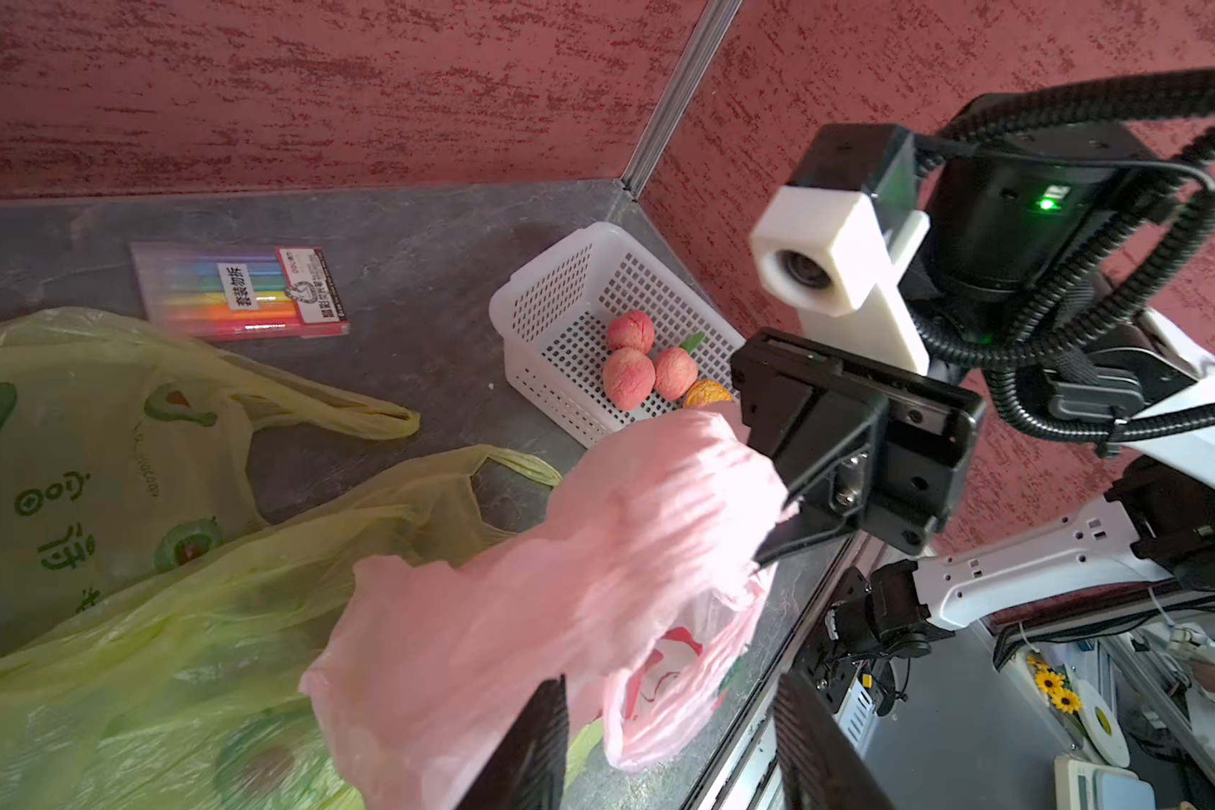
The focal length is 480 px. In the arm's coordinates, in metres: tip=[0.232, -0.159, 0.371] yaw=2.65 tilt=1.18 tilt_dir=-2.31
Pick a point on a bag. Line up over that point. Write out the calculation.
Bag: at (126, 412)
Going straight down, the gripper lands at: (416, 781)
Offset right in the image ≈ -0.243 m
Offset up in the image ≈ 0.187 m
Image right, in the arm's axes = (cos(yaw), sin(yaw)) = (cos(2.65), sin(2.65)) = (-0.882, 0.472)
Image up, in the arm's axes = (-sin(yaw), cos(yaw)) = (-0.472, -0.882)
Move = offset right × image right + offset up × image up = -0.243 × (-0.882, 0.472) + 0.187 × (-0.472, -0.882) = (0.126, -0.280) m
New position = tip + move = (0.232, -0.159) + (0.126, -0.280) = (0.358, -0.439) m
Distance to move = √(0.126² + (-0.280)²) = 0.307 m
Lined up before moving (within 0.02 m)? 0.307 ≥ 0.02, so no
